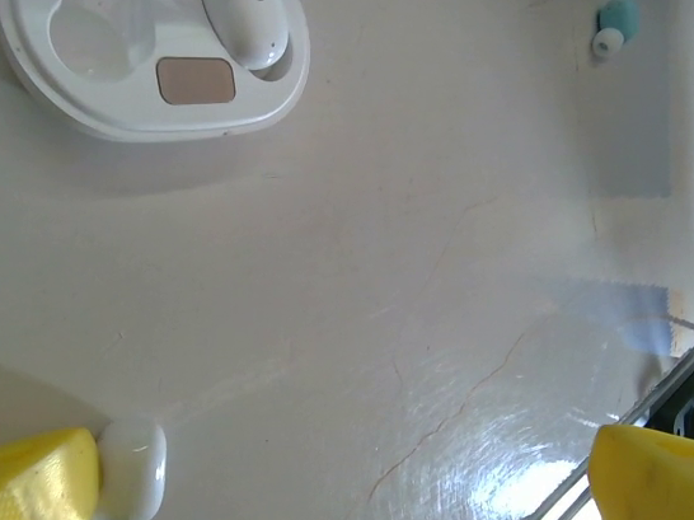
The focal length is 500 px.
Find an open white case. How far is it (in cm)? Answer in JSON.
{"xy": [94, 89], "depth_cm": 8.4}
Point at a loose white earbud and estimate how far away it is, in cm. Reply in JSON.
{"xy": [132, 472], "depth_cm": 10.6}
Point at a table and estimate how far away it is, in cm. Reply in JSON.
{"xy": [373, 281], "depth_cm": 15.3}
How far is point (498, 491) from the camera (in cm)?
20.8
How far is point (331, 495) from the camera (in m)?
0.148
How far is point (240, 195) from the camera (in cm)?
12.3
